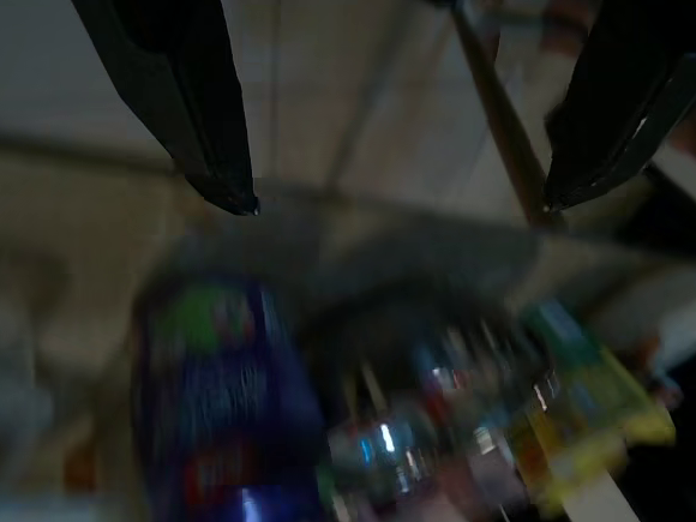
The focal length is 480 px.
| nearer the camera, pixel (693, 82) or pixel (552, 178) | Pixel (693, 82) |
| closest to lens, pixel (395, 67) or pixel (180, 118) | Pixel (180, 118) |
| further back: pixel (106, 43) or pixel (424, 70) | Pixel (424, 70) |
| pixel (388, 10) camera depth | 85.0 cm |
